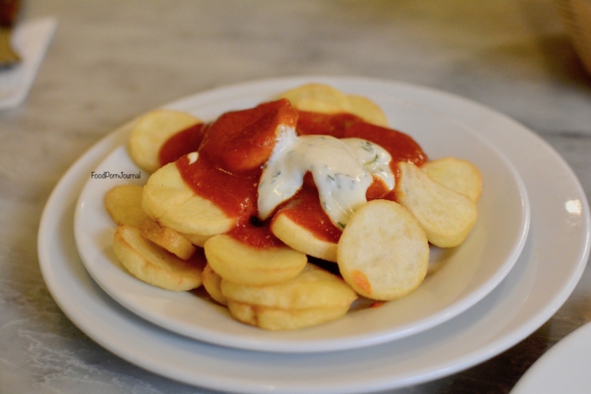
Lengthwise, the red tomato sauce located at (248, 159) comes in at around 13 cm.
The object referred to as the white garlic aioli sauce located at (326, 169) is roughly 6 cm long.
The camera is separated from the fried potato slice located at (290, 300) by 32 cm.
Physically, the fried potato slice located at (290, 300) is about 5 cm in length.
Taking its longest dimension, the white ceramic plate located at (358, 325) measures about 19 cm.
